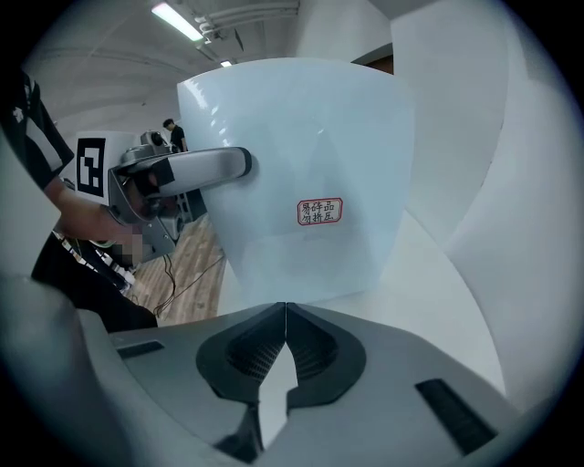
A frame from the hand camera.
How far away does the surface at 336,321 sit from the point where this was shot?

Its depth is about 2.9 inches.

depth from camera for the surface at 298,311

Roughly 3.6 inches.

In terms of depth, which comes first from the camera: the surface at 161,247 or the surface at 314,315?

The surface at 314,315, I think.

Report the depth value at the surface at 387,284.

It's about 10.3 inches away.

